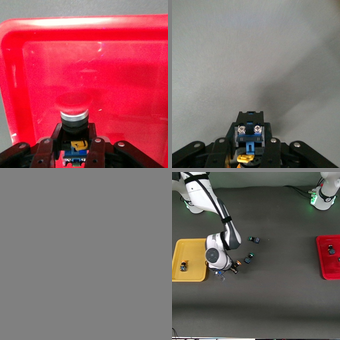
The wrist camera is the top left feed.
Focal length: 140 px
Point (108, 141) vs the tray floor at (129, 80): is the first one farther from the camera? nope
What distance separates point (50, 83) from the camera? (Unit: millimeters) approximately 203 mm
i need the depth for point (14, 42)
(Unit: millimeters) approximately 177 mm
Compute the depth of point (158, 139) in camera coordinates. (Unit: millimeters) approximately 204 mm
